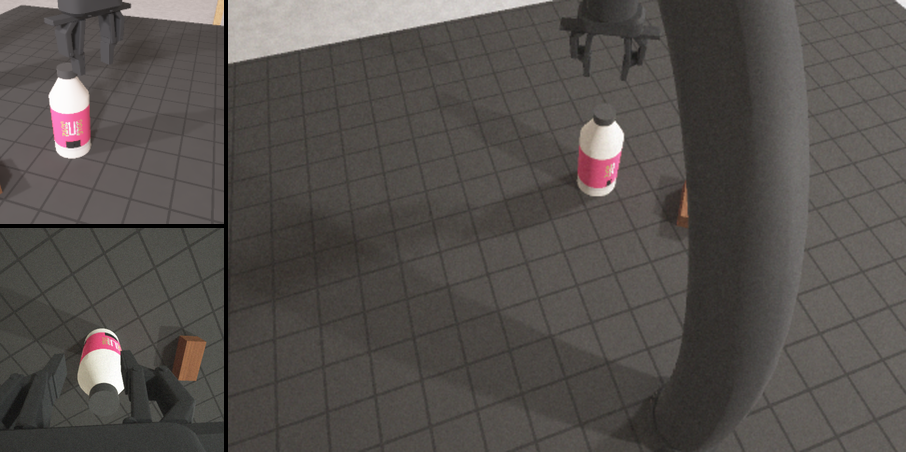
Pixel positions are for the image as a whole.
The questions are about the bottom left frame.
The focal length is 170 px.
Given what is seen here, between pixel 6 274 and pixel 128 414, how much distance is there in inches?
13.48

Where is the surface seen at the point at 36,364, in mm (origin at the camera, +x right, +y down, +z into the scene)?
(-139, 45, 316)

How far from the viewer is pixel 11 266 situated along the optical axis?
0.259 m

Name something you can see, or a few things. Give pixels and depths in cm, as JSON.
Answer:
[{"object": "bottle", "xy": [101, 372], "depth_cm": 18.6}, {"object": "block", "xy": [188, 358], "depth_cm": 30.0}]

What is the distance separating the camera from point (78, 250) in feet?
0.850

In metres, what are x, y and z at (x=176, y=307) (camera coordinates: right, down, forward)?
(0.109, -0.055, 0.299)

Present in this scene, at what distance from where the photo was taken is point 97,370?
188 millimetres

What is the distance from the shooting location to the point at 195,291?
292 mm

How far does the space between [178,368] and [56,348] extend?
0.722 feet

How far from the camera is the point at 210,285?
0.290m

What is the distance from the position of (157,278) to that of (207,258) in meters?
0.080

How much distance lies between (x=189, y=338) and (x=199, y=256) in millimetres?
130

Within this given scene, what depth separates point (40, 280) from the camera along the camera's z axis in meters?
0.269

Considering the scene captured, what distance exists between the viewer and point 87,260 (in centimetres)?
26.4

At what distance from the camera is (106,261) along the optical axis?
0.875 ft

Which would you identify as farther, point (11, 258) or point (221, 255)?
point (221, 255)
